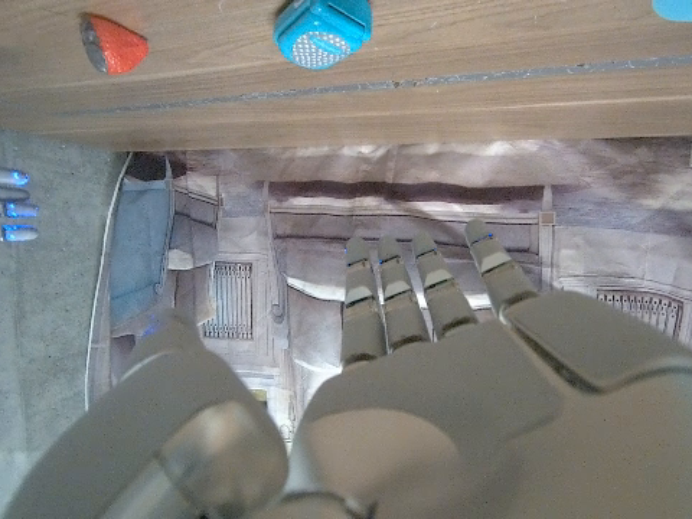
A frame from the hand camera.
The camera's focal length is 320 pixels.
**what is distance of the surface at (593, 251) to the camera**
0.545m

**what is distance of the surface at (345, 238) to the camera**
0.669m

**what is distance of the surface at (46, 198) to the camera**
0.870m

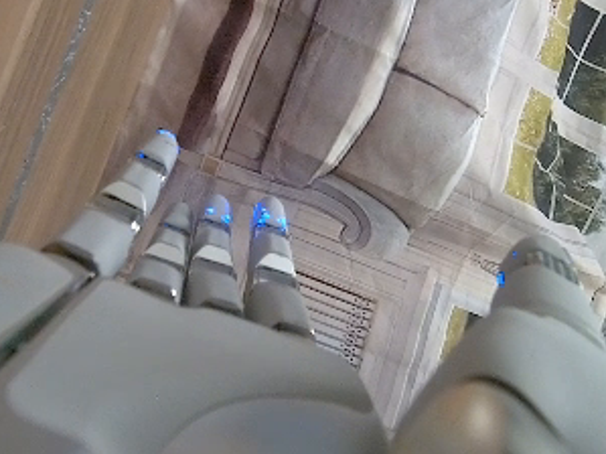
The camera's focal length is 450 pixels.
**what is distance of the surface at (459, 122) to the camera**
0.623m

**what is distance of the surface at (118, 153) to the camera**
0.591m

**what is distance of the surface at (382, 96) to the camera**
0.595m

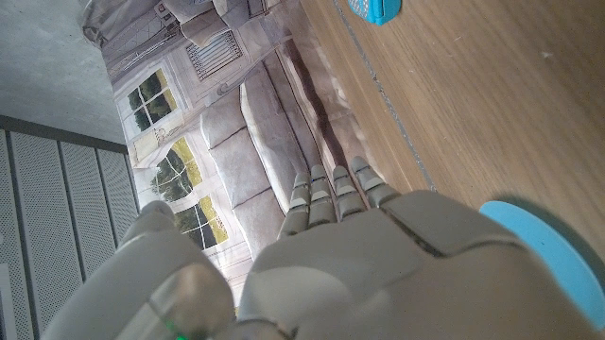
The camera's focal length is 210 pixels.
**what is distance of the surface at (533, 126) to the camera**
0.140m

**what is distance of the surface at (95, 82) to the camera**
1.130m

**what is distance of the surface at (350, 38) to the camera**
0.405m

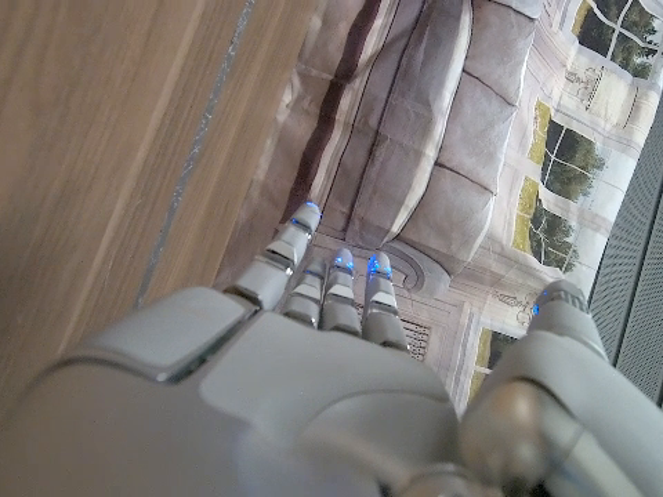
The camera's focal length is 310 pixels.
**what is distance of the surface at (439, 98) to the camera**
0.571m

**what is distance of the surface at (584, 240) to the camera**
0.670m

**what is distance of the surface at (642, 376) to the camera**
1.042m

